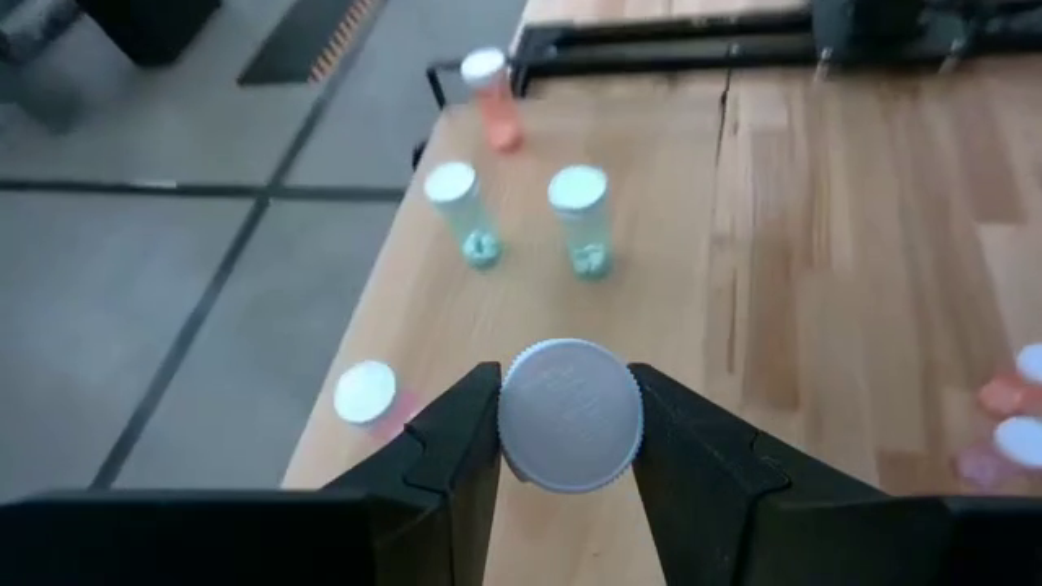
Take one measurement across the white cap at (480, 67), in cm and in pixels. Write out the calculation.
Actual size ~ 2.6 cm
Edge pixels: (461, 67), (503, 67)
Apparent size = 503 - 461 = 42 px
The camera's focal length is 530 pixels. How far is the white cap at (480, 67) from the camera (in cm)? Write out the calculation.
Depth = focal length * actual size / apparent size = 530 * 2.6 / 42 = 32.8 cm
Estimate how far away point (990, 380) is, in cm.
34.9
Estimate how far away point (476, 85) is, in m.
0.313
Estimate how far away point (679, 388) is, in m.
0.092
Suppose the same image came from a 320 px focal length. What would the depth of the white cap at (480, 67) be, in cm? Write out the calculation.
Depth = focal length * actual size / apparent size = 320 * 2.6 / 42 = 19.8 cm
